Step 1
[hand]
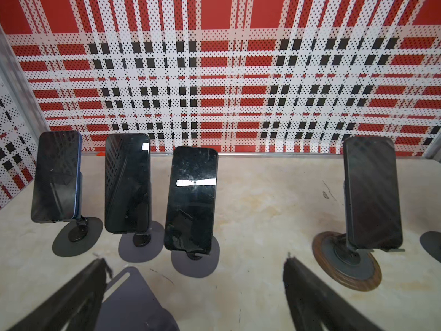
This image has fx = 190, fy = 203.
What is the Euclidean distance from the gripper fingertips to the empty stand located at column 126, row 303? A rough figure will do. about 139 millimeters
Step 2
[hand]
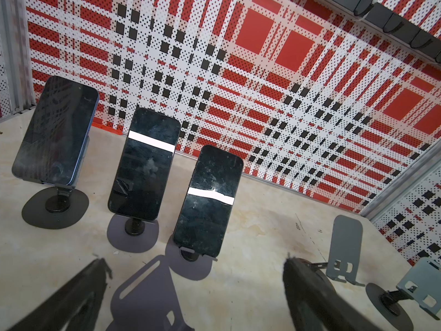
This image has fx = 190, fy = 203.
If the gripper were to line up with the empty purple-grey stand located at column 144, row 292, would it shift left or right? left
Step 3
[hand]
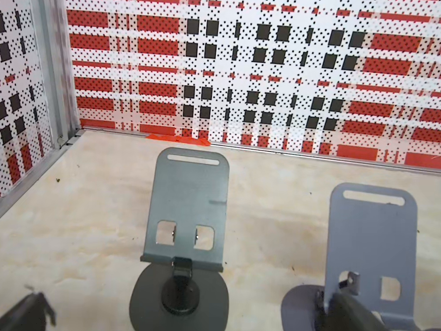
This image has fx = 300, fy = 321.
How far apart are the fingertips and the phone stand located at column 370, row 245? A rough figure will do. about 161 millimeters
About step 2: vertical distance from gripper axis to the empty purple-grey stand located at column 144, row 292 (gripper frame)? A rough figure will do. 78 millimeters down
